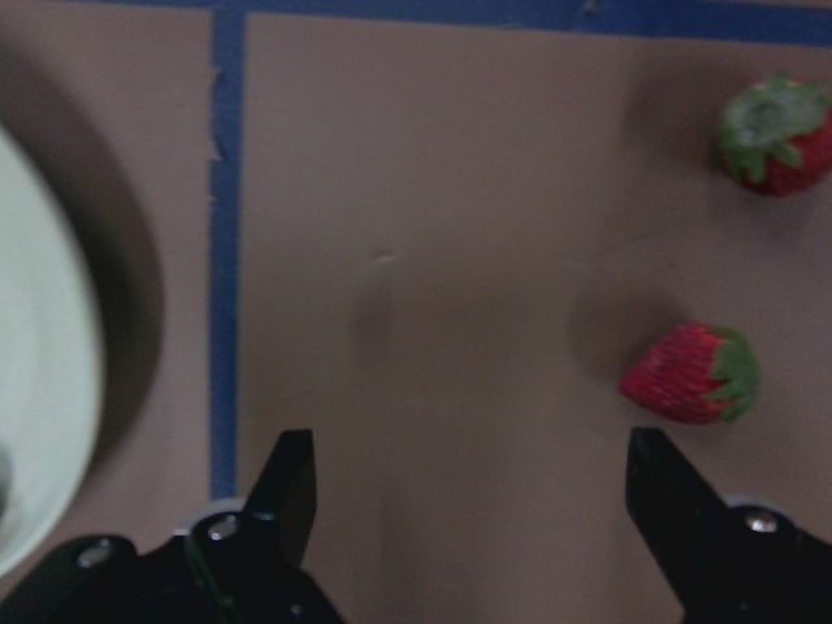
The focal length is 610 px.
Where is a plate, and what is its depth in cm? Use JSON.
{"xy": [50, 328], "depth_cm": 18.6}
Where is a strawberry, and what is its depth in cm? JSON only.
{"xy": [697, 377], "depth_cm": 17.4}
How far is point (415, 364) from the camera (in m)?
0.202
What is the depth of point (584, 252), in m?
0.190
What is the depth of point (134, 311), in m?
0.197
